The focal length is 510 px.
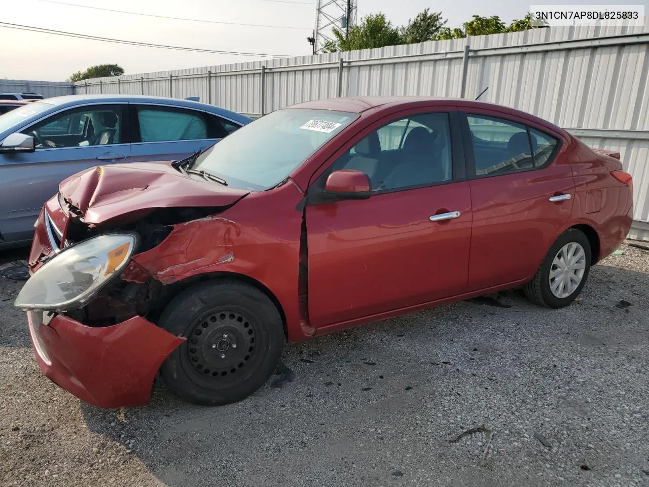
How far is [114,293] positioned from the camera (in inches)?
105

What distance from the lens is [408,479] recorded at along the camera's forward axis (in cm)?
237

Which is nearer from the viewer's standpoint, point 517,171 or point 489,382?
point 489,382

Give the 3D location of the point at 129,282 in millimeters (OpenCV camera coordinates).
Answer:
(-1007, 200, 2627)

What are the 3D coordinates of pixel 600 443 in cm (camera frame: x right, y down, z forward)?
(143, 104, 264)

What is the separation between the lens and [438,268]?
3.44 meters

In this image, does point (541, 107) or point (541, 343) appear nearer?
point (541, 343)

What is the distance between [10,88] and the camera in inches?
964

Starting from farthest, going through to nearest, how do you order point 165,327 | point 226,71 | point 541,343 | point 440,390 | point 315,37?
point 315,37, point 226,71, point 541,343, point 440,390, point 165,327

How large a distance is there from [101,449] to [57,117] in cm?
395

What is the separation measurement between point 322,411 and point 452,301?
1.35m

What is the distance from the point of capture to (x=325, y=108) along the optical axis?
12.0 feet

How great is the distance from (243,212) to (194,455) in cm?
125

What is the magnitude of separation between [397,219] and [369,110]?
2.48 ft

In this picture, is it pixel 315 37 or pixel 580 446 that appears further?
pixel 315 37

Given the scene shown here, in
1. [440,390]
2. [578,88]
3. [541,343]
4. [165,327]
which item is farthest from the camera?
[578,88]

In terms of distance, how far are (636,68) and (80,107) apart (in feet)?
22.1

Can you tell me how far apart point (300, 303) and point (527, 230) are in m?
1.90

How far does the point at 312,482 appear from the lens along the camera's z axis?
2342 millimetres

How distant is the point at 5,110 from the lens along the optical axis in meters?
8.71

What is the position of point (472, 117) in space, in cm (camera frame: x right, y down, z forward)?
(106, -90, 366)

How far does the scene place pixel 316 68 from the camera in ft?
37.7

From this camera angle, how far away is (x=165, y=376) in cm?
267
